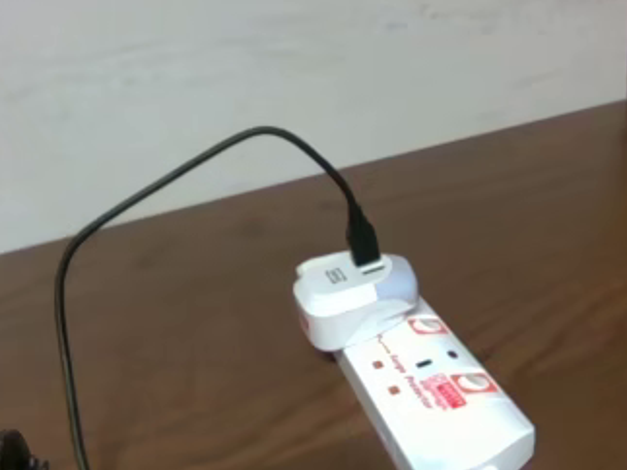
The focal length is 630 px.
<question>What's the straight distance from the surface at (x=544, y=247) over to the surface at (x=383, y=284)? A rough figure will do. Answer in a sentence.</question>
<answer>Taking depth into account, the surface at (x=544, y=247) and the surface at (x=383, y=284) are 17 cm apart.</answer>
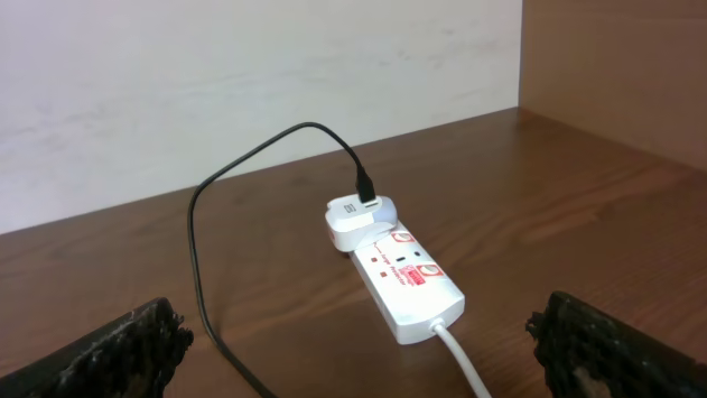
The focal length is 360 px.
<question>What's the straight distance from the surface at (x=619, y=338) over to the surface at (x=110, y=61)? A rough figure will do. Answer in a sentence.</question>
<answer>Taking depth into account, the surface at (x=619, y=338) and the surface at (x=110, y=61) are 59 cm apart.</answer>
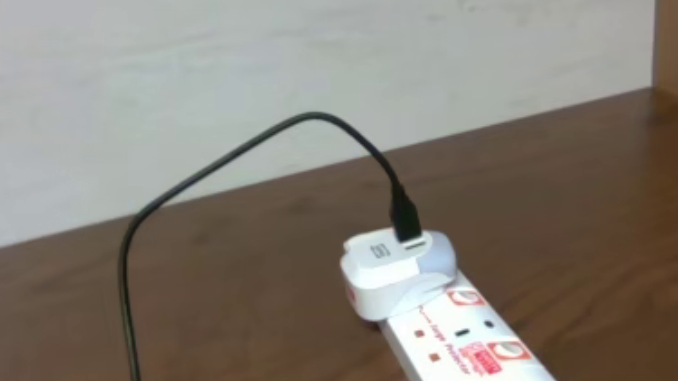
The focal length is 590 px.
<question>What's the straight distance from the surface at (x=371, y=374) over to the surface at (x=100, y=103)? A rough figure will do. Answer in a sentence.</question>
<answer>Taking depth into account, the surface at (x=371, y=374) and the surface at (x=100, y=103) are 37 cm apart.</answer>
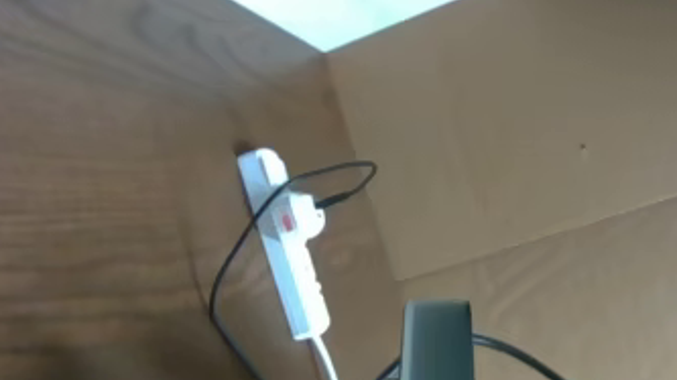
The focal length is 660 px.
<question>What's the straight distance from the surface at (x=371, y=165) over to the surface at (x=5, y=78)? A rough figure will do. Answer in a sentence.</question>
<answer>Taking depth into account, the surface at (x=371, y=165) and the surface at (x=5, y=78) are 72 cm apart.</answer>
